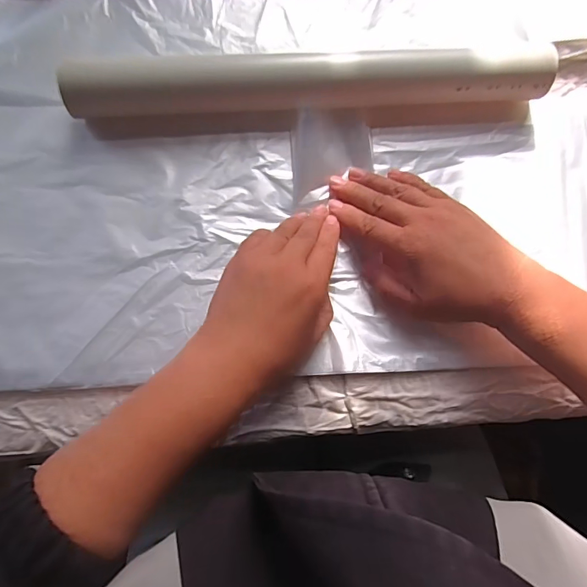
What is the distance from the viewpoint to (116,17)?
34.4 cm

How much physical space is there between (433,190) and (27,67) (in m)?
0.327

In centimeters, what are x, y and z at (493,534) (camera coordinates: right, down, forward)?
(10.1, 12.2, 21.7)

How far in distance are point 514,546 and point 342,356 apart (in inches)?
5.85

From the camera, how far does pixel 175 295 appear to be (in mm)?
318

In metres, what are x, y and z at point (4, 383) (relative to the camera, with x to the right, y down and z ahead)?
(-0.201, 0.062, 0.298)

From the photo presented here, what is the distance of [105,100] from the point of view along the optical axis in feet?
1.036

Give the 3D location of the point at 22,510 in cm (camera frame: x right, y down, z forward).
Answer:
(-13.2, 10.5, 20.8)

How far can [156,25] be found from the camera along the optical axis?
0.346 metres

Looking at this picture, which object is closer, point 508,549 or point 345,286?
point 508,549

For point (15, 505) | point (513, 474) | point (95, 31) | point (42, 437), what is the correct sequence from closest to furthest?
point (15, 505), point (42, 437), point (95, 31), point (513, 474)

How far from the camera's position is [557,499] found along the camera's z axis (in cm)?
47.2

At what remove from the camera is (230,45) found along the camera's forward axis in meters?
0.349

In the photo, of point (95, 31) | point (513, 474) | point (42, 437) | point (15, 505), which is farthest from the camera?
point (513, 474)

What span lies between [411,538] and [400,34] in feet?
1.197

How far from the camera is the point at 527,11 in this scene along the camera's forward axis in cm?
36.1

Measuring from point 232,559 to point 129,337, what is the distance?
0.569ft

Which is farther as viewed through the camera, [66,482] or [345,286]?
[345,286]

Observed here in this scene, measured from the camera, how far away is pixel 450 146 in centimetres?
34.5

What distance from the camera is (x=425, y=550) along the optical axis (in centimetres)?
13.1

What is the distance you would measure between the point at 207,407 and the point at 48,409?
0.476 ft

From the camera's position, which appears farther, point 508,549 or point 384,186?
point 384,186

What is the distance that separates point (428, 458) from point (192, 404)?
27.8cm
